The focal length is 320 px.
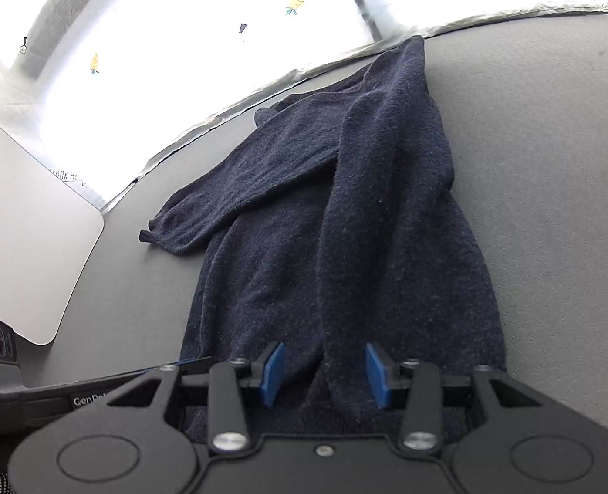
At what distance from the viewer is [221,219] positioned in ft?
1.10

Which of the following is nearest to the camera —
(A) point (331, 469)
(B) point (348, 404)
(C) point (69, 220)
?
(A) point (331, 469)

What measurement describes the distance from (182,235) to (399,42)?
469 mm

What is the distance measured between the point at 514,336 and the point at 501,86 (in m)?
0.29

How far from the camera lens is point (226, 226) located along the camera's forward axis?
1.105 ft

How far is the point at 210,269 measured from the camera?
11.07 inches

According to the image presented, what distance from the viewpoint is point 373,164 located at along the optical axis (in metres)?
0.20

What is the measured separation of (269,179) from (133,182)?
648mm

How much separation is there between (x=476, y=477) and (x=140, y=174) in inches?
35.72

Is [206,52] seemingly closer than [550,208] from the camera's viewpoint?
No

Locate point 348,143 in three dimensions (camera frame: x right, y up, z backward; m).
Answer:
(0.031, 0.076, -0.227)

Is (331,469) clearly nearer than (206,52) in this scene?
Yes

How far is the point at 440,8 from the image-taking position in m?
0.42

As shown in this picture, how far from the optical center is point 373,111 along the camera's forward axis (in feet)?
0.79

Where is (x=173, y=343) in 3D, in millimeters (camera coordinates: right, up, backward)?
(-134, -96, -302)

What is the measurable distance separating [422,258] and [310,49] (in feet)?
1.71

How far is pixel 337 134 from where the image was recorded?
0.30 m

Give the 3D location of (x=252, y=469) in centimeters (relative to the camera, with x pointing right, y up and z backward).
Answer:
(-1.0, -3.9, -4.7)

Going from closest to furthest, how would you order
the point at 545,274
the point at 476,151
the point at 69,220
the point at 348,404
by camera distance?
the point at 348,404 → the point at 545,274 → the point at 476,151 → the point at 69,220

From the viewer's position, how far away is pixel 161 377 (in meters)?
0.08

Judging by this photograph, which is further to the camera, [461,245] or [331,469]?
[461,245]

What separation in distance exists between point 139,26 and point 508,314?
74.5 cm

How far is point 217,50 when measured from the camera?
0.55 m
